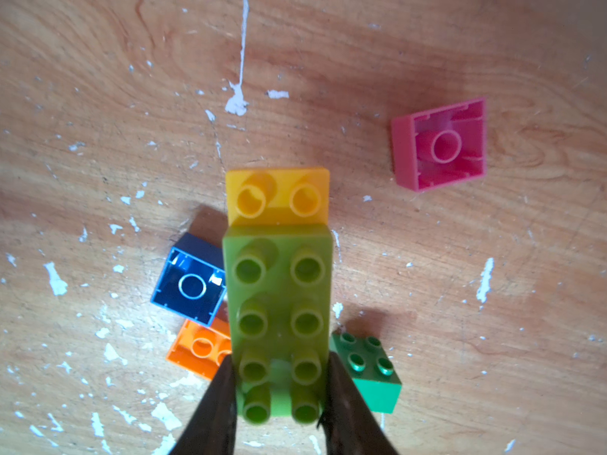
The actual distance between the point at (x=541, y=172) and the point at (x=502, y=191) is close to two centimetres.
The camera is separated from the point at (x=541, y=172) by fifteen centimetres.
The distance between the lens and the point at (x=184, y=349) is fifteen centimetres.
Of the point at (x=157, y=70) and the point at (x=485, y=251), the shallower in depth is the point at (x=157, y=70).
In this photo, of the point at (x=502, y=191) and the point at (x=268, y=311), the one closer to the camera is the point at (x=268, y=311).
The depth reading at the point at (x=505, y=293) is seventeen centimetres.
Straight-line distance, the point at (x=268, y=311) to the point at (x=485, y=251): fifteen centimetres.
